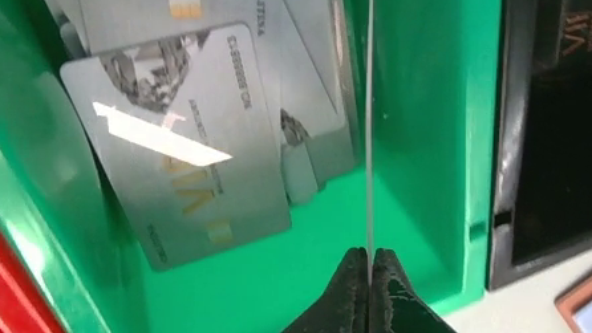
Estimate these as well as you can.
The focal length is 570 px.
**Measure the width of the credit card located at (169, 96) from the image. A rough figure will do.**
5 cm.

